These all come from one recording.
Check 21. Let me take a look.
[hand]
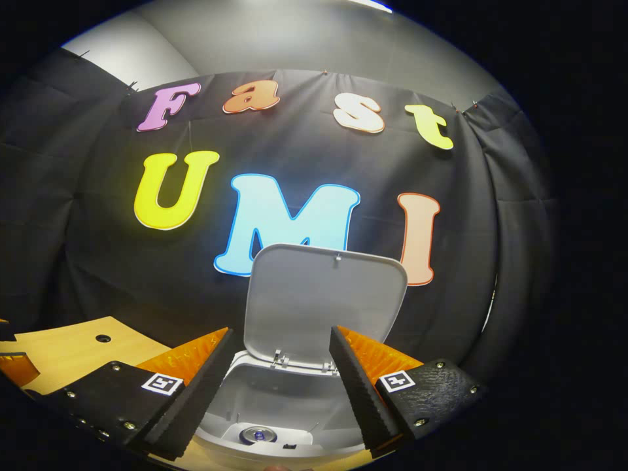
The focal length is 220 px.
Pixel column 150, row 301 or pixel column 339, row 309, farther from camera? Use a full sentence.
Of pixel column 150, row 301 and pixel column 339, row 309, the more remote from the camera is pixel column 150, row 301.

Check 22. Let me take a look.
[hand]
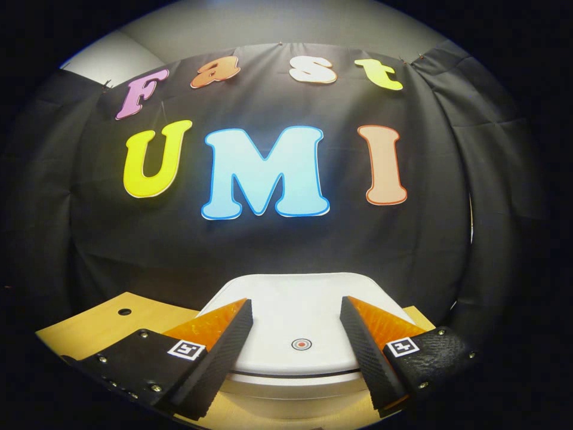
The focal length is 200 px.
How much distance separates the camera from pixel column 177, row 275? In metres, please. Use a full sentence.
In camera coordinates, pixel column 177, row 275 has a depth of 0.527 m.

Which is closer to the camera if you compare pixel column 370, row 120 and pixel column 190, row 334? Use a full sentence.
Looking at pixel column 370, row 120 and pixel column 190, row 334, the camera sits closer to pixel column 190, row 334.

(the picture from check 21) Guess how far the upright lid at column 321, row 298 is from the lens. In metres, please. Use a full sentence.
Relative to the camera, the upright lid at column 321, row 298 sits at a depth of 0.242 m.

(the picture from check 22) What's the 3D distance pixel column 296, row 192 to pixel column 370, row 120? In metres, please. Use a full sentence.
Measured point to point, pixel column 296, row 192 and pixel column 370, row 120 are 0.390 m apart.

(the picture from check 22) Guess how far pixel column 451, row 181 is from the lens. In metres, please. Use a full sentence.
Relative to the camera, pixel column 451, row 181 sits at a depth of 0.511 m.

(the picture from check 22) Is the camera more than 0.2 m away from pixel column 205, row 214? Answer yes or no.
yes

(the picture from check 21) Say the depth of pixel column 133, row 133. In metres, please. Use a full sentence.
From the look of it, pixel column 133, row 133 is 0.550 m from the camera.

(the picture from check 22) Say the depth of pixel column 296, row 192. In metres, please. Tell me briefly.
The depth of pixel column 296, row 192 is 0.511 m.

